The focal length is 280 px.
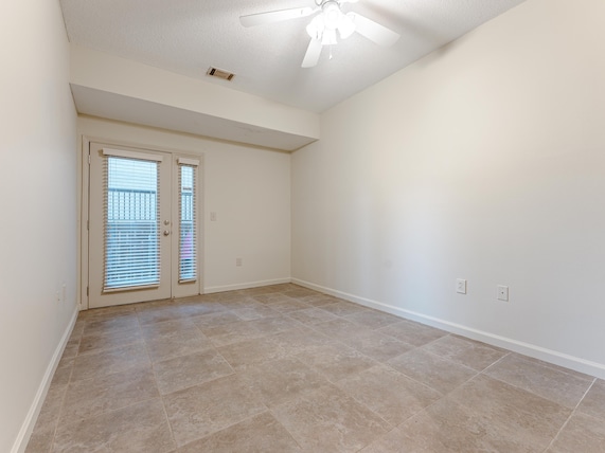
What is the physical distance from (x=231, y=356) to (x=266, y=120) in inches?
107

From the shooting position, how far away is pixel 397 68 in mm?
2915

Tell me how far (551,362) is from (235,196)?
377 cm

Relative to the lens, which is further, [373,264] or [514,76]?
[373,264]

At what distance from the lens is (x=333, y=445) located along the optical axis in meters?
1.23

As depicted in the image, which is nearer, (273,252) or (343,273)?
(343,273)

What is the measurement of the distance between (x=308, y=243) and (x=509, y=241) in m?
2.58

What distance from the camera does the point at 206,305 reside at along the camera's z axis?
3350 millimetres

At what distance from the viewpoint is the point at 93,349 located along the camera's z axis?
212 centimetres

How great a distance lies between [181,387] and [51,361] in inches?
34.3

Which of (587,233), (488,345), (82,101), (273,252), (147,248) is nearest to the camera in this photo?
(587,233)

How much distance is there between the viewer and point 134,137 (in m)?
3.40

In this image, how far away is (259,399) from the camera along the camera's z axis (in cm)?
154

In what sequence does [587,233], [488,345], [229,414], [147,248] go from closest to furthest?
[229,414], [587,233], [488,345], [147,248]

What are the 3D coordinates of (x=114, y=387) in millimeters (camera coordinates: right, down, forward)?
(-1119, 961, 1630)

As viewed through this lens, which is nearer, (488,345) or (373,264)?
(488,345)

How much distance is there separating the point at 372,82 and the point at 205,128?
2112 mm

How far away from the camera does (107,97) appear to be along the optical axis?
106 inches

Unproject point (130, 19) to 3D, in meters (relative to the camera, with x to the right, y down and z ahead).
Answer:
(-1.37, -1.65, 2.18)

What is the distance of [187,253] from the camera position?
12.4ft

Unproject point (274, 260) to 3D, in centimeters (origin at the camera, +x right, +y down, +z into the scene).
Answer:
(-46, 56, 456)

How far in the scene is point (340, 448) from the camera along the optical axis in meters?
1.21

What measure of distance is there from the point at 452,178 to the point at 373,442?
7.10 feet
